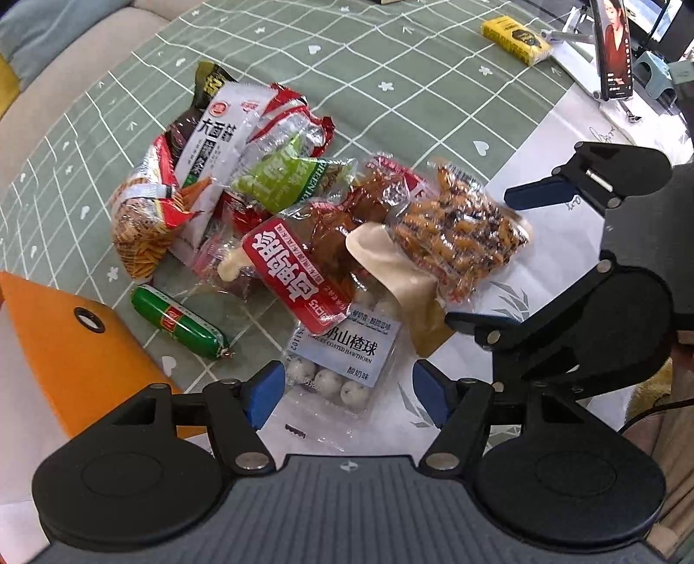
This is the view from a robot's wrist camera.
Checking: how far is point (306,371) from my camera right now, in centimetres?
17.6 cm
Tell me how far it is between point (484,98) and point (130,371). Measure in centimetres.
34.0 cm
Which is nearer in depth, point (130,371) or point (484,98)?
point (130,371)
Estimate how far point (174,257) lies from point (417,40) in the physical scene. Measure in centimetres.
30.9 cm
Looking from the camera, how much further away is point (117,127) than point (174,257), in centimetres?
4.7 cm
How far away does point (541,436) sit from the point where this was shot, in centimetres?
6.1 cm
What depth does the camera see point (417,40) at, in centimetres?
25.4 cm
